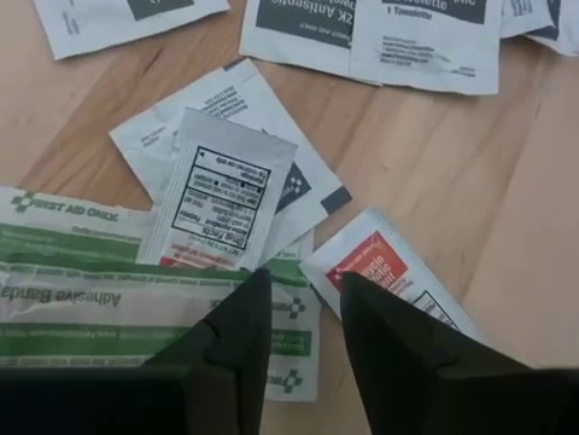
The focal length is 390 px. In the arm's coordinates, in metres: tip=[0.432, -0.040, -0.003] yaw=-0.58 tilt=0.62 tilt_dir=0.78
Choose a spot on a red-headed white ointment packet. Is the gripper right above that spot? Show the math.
Red-headed white ointment packet: pixel (369, 251)
Going straight down, the gripper lands at: (304, 285)
Gap right in the image ≈ 0.020 m
Gap up in the image ≈ 0.010 m
Image right, in the arm's axes = (cos(yaw), sin(yaw)) = (cos(-0.58), sin(-0.58)) = (0.836, -0.548)
Image up, in the arm's axes = (-sin(yaw), cos(yaw)) = (0.548, 0.836)
Move = gap right × image right + gap up × image up = 0.020 × (0.836, -0.548) + 0.010 × (0.548, 0.836) = (0.022, -0.003) m
Goal = tip + move = (0.432, -0.040) + (0.022, -0.003) = (0.454, -0.043) m
Distance to move = √(0.022² + (-0.003)²) = 0.022 m
Lined up (within 0.02 m)? 0.022 ≥ 0.02, so no
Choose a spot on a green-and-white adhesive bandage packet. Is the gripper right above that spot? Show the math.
Green-and-white adhesive bandage packet: pixel (56, 312)
Going straight down, the gripper lands at: (304, 285)
Gap right in the image ≈ -0.067 m
Gap up in the image ≈ -0.008 m
Image right, in the arm's axes = (cos(yaw), sin(yaw)) = (cos(-0.58), sin(-0.58)) = (0.836, -0.548)
Image up, in the arm's axes = (-sin(yaw), cos(yaw)) = (0.548, 0.836)
Move = gap right × image right + gap up × image up = -0.067 × (0.836, -0.548) + (-0.008) × (0.548, 0.836) = (-0.060, 0.030) m
Goal = tip + move = (0.432, -0.040) + (-0.060, 0.030) = (0.372, -0.010) m
Distance to move = √((-0.060)² + 0.030²) = 0.067 m
Lined up (within 0.02 m)? 0.067 ≥ 0.02, so no
